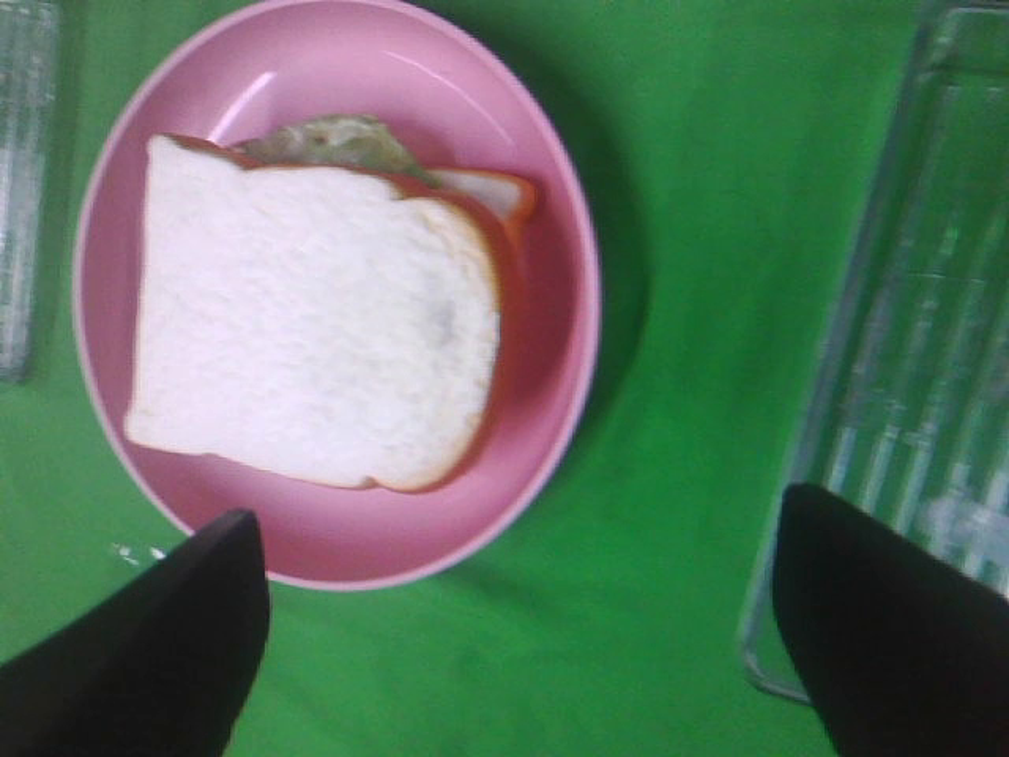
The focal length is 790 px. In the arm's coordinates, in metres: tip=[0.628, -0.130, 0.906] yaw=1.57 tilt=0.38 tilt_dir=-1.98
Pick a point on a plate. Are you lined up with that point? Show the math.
Plate: pixel (281, 62)
Where the gripper would land: (657, 345)
Offset right in the image ≈ -0.142 m
Offset up in the image ≈ 0.096 m
Image right, in the arm's axes = (cos(yaw), sin(yaw)) = (cos(1.57), sin(1.57)) = (0.001, 1.000)
Image up, in the arm's axes = (-sin(yaw), cos(yaw)) = (-1.000, 0.001)
Move = offset right · image right + offset up · image up = -0.142 · (0.001, 1.000) + 0.096 · (-1.000, 0.001) = (-0.096, -0.142) m
New position = tip + move = (0.628, -0.130) + (-0.096, -0.142) = (0.532, -0.272) m
Length of the move = √((-0.096)² + (-0.142)²) = 0.171 m
Lined up (within 0.02 m)? 0.171 ≥ 0.02, so no
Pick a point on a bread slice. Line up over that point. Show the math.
Bread slice: pixel (320, 311)
Where the gripper would land: (657, 345)
Offset right in the image ≈ -0.096 m
Offset up in the image ≈ 0.015 m
Image right, in the arm's axes = (cos(yaw), sin(yaw)) = (cos(1.57), sin(1.57)) = (0.001, 1.000)
Image up, in the arm's axes = (-sin(yaw), cos(yaw)) = (-1.000, 0.001)
Move = offset right · image right + offset up · image up = -0.096 · (0.001, 1.000) + 0.015 · (-1.000, 0.001) = (-0.015, -0.096) m
New position = tip + move = (0.628, -0.130) + (-0.015, -0.096) = (0.613, -0.226) m
Length of the move = √((-0.015)² + (-0.096)²) = 0.097 m
Already lined up (within 0.02 m)? 0.097 ≥ 0.02, so no
